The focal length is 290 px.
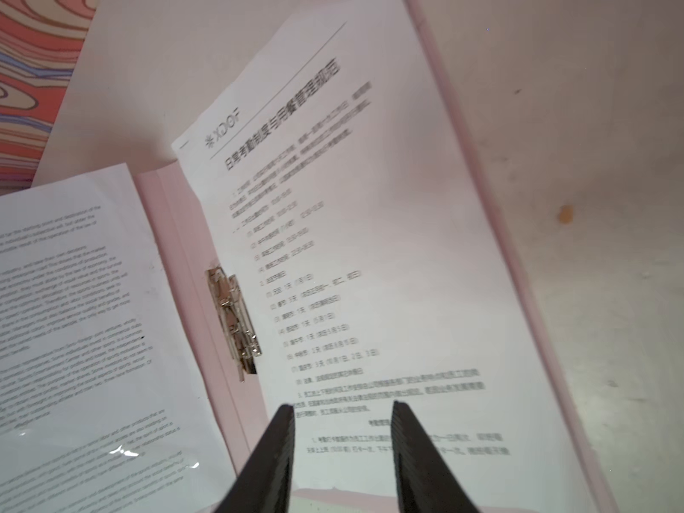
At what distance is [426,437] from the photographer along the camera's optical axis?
3.01 inches

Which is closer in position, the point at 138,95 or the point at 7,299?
the point at 7,299

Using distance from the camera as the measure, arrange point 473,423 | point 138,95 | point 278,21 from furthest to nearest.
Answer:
point 138,95 → point 278,21 → point 473,423

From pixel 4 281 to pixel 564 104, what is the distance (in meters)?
0.429

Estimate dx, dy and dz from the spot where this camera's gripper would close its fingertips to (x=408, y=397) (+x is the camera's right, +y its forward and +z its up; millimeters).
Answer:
(43, 86, -32)

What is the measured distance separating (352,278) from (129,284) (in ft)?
0.798

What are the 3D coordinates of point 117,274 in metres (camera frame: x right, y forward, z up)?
(-0.226, 0.287, -0.017)

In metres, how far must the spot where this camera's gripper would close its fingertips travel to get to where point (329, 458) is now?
0.162

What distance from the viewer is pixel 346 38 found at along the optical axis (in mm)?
171

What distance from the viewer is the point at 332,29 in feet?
0.574

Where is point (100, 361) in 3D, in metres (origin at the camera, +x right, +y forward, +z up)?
(-0.230, 0.272, -0.093)

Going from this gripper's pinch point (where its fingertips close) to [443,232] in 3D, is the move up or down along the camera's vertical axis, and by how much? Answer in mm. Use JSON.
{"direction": "up", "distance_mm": 62}

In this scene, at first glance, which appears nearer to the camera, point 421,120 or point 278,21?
point 421,120

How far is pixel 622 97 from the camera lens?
0.374ft

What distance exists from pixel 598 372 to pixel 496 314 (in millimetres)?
45

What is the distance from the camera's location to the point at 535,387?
0.143 meters

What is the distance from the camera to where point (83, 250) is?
0.281 m

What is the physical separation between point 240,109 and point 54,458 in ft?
1.074

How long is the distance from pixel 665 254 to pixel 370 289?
0.430 ft

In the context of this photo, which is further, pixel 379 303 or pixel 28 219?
pixel 28 219

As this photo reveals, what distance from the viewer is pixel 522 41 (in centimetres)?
12.8

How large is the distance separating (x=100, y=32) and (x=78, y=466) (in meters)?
0.435

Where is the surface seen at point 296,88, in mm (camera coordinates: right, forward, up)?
(-31, 195, 107)

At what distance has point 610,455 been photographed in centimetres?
13.1

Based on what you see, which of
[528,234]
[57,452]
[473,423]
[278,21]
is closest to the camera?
[528,234]

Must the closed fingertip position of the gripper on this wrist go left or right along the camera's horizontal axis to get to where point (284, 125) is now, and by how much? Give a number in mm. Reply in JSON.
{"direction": "left", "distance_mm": 40}

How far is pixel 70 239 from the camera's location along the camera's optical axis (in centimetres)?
27.9
